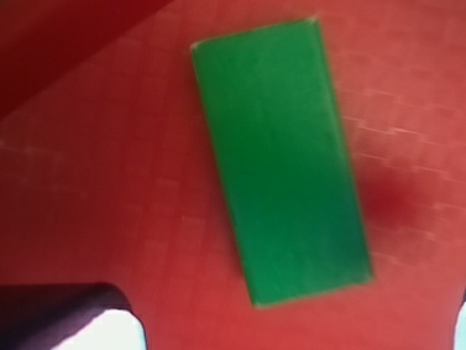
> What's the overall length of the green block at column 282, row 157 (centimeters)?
6cm
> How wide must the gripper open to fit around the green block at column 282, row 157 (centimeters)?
3cm
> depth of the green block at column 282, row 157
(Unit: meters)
0.09m
